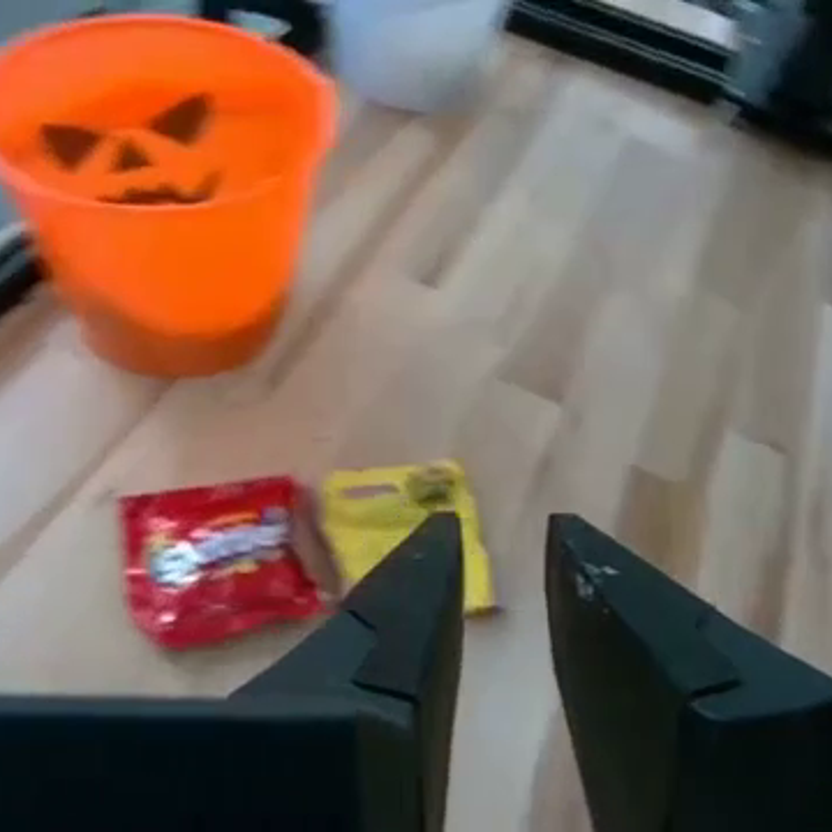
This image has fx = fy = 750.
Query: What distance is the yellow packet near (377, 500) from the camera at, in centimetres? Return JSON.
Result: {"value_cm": 33.5}
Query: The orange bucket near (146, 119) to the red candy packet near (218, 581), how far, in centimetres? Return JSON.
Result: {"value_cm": 24.2}
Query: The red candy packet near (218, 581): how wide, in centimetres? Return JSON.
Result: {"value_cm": 6.8}
